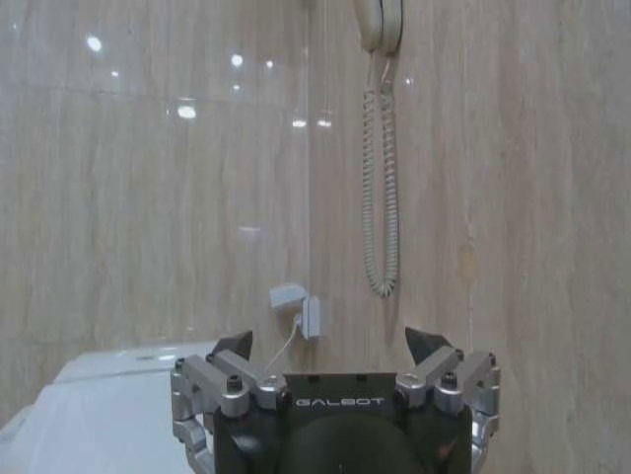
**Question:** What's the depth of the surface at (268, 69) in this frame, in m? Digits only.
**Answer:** 1.106

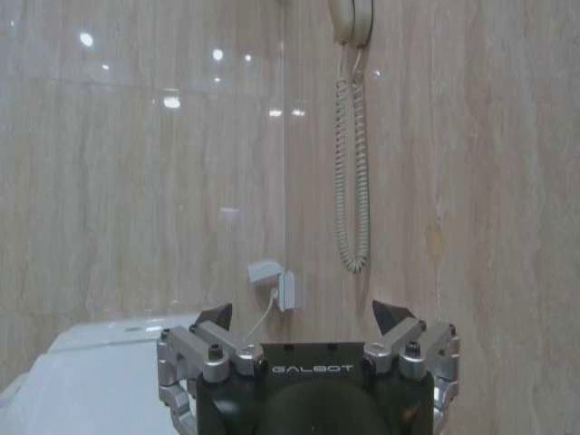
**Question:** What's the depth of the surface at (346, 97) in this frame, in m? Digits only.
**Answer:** 0.519

